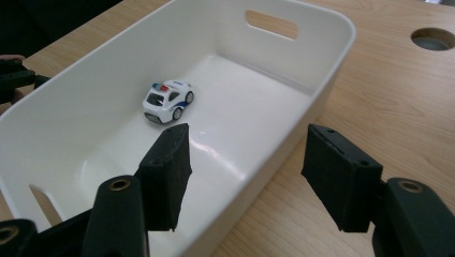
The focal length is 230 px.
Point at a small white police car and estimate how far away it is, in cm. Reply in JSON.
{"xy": [170, 95], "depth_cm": 26.6}
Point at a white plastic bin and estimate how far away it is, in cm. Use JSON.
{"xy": [79, 135], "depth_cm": 25.1}
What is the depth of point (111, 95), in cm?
25.9
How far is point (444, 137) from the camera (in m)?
0.222
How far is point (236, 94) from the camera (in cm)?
29.4
